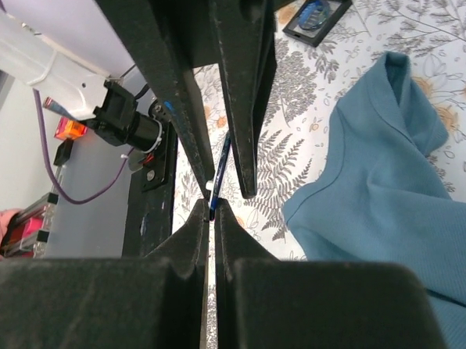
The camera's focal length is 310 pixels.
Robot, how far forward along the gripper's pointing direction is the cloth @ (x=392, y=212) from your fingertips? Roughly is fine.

40 mm

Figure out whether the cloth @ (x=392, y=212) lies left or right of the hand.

Right

